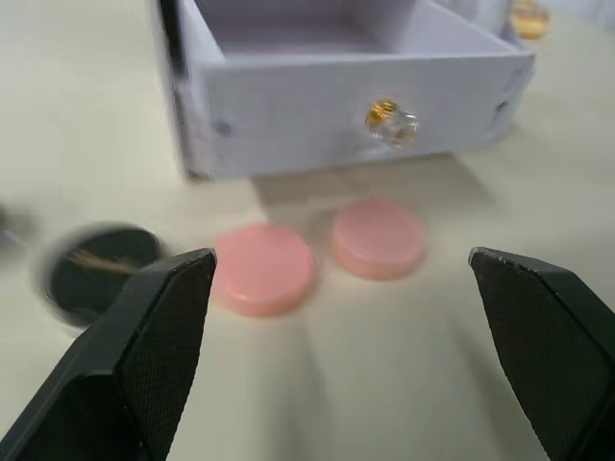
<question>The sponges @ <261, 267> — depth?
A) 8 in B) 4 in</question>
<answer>A) 8 in</answer>
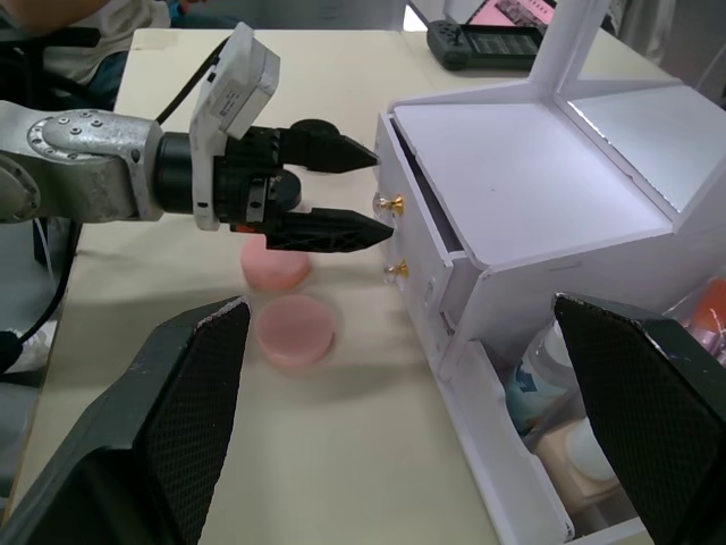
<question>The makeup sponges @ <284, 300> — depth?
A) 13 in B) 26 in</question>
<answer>A) 13 in</answer>
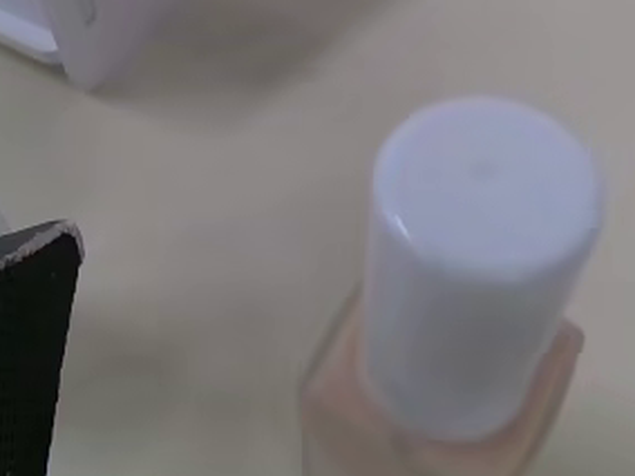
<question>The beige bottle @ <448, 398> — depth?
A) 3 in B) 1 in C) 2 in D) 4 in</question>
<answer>D) 4 in</answer>
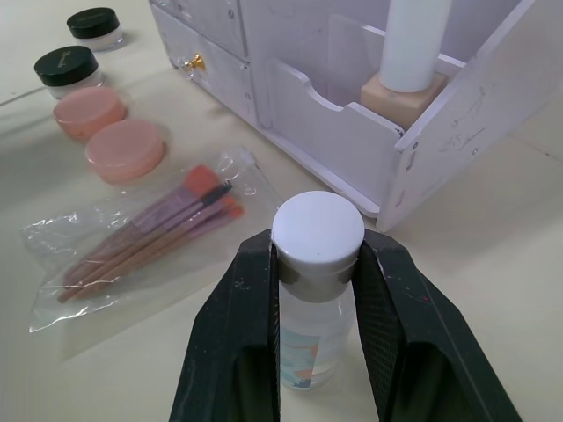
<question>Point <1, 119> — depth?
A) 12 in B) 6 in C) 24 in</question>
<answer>A) 12 in</answer>
